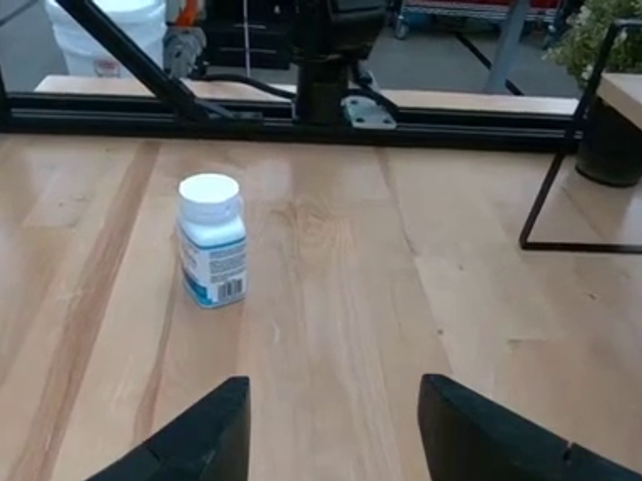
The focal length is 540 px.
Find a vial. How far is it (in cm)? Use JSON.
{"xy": [209, 206], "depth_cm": 34.9}
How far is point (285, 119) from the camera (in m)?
0.602
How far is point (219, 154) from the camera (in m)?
0.574
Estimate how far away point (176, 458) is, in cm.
7.0
